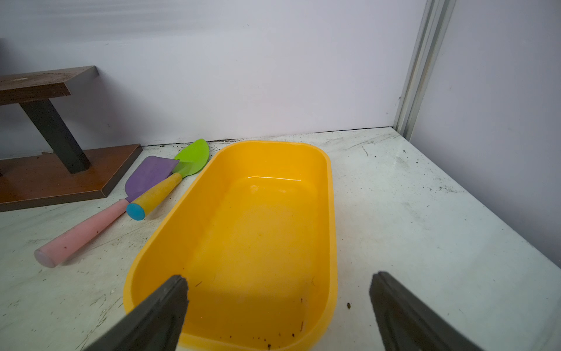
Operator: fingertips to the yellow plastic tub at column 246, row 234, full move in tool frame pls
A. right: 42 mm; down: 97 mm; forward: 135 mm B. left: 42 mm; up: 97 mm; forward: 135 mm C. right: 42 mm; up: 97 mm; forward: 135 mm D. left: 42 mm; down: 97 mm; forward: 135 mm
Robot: D
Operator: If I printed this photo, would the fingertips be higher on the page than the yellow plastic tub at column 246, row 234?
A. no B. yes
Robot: A
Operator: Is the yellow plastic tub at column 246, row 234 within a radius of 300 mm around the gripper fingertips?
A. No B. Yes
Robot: B
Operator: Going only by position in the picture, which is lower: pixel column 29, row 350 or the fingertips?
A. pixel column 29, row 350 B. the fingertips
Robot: A
